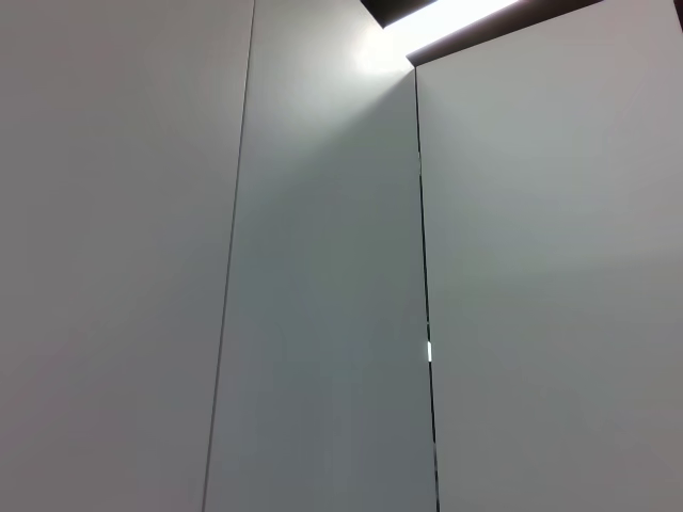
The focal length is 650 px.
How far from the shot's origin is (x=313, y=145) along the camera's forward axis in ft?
2.547

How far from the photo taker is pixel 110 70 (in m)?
0.518

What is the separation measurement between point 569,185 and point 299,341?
45.5 cm

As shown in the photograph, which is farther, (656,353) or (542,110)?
(542,110)

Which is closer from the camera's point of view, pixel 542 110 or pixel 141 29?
pixel 141 29

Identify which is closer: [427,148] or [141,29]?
[141,29]

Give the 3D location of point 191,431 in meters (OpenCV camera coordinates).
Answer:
(-0.112, 0.136, 0.515)

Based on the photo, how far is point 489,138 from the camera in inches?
39.42

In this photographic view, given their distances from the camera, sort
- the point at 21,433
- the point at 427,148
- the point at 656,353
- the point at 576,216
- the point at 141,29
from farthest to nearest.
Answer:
the point at 427,148, the point at 576,216, the point at 656,353, the point at 141,29, the point at 21,433

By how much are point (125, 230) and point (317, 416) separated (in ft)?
0.945

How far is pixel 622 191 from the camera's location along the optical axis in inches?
32.88

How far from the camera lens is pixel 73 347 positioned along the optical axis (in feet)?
1.445

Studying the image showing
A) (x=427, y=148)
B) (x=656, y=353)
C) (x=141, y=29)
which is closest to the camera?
(x=141, y=29)

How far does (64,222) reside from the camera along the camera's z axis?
0.455 m

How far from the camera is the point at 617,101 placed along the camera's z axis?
2.896ft

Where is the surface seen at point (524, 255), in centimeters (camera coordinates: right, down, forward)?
(26.0, -0.5, 89.4)

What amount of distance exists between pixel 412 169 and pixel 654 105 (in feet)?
1.161

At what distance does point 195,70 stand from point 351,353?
13.95 inches

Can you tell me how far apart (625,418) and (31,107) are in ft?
2.214

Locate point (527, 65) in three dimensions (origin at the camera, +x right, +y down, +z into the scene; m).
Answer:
(0.295, -0.296, 1.000)

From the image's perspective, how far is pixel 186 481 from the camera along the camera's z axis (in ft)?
1.638

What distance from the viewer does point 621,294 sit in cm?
79.2

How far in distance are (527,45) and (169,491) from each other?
0.842 meters
